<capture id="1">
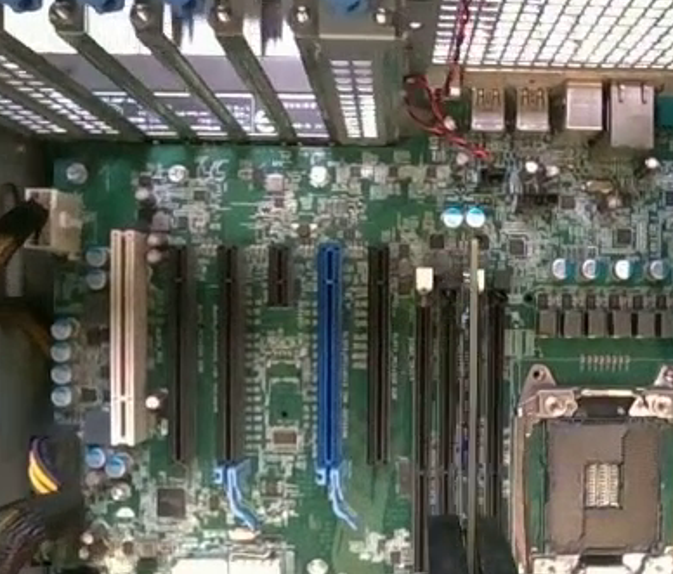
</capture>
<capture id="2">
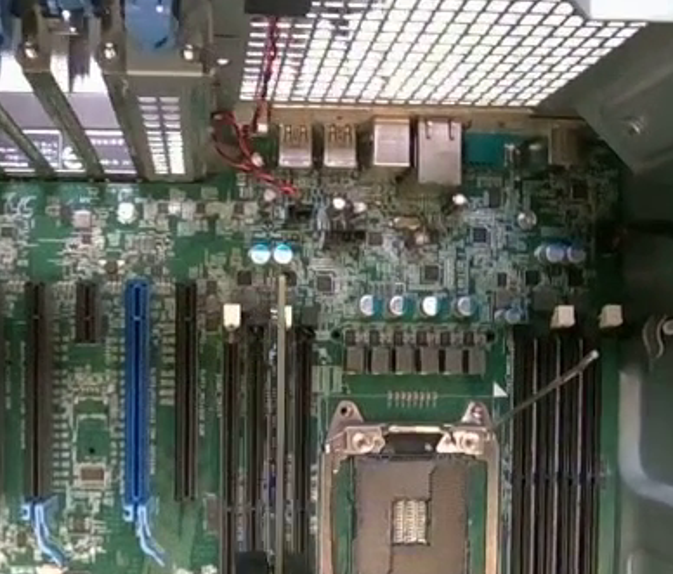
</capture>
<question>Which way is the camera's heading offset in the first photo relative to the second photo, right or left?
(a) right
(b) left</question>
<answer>b</answer>
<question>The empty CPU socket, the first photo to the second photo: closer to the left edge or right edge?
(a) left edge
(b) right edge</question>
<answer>a</answer>
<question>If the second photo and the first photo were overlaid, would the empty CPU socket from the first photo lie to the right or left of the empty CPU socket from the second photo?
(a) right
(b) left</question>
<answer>a</answer>
